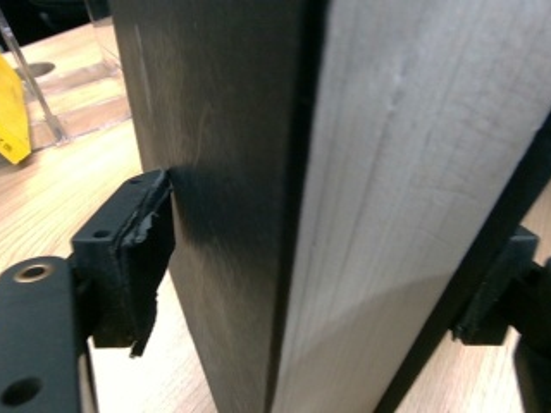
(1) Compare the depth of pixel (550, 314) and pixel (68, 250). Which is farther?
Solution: pixel (68, 250)
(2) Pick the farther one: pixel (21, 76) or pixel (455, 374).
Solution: pixel (21, 76)
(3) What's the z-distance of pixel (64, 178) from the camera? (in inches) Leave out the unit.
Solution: 9.6
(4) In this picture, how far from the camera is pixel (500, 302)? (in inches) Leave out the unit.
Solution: 3.0
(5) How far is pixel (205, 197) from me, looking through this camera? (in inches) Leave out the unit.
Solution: 2.9
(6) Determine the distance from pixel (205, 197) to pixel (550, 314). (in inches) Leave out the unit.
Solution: 2.6
